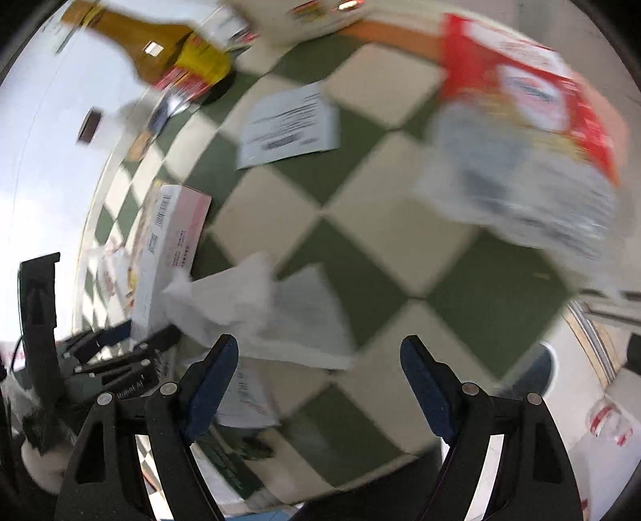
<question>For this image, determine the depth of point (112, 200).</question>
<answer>Roughly 31.3 centimeters.</answer>
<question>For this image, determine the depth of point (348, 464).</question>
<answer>Roughly 14.0 centimeters.</answer>
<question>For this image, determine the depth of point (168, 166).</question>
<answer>Roughly 24.0 centimeters.</answer>
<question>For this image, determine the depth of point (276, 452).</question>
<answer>Roughly 16.4 centimeters.</answer>
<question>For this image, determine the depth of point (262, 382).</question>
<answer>Roughly 17.0 centimeters.</answer>
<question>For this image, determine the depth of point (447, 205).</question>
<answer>Roughly 12.3 centimeters.</answer>
